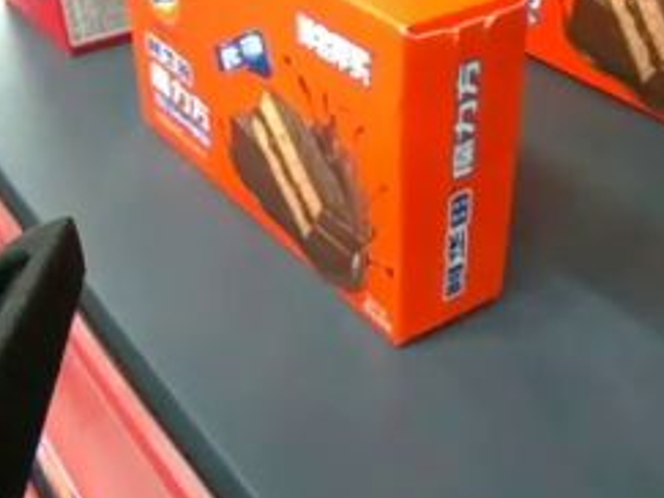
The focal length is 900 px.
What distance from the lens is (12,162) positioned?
1.149 feet

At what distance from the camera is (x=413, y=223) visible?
0.248 meters

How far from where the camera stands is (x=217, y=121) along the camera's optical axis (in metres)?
0.316

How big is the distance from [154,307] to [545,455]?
12.7 cm

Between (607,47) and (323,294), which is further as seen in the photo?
(607,47)

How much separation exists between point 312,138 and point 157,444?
0.321 feet

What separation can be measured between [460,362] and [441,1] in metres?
0.103

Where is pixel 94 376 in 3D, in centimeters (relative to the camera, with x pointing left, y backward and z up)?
(6.9, -26.3, -3.8)

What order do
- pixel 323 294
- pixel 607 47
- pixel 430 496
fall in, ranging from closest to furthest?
1. pixel 430 496
2. pixel 323 294
3. pixel 607 47

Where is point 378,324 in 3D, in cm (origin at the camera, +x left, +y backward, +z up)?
(-1.5, -27.5, -2.4)

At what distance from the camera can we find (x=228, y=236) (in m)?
0.310

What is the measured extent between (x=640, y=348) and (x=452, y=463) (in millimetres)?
74

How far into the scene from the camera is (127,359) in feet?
0.891

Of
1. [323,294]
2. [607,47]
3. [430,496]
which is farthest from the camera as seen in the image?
[607,47]

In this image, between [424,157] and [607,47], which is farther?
[607,47]

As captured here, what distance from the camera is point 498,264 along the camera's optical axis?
0.275m

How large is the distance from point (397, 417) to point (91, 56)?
9.90 inches

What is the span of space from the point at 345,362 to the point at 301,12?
10.1 cm

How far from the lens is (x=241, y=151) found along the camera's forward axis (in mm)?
308

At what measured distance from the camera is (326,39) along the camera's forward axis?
0.244 m

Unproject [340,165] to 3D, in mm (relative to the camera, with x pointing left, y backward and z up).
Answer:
(-3, -260, 24)

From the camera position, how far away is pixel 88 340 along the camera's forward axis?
0.891 feet
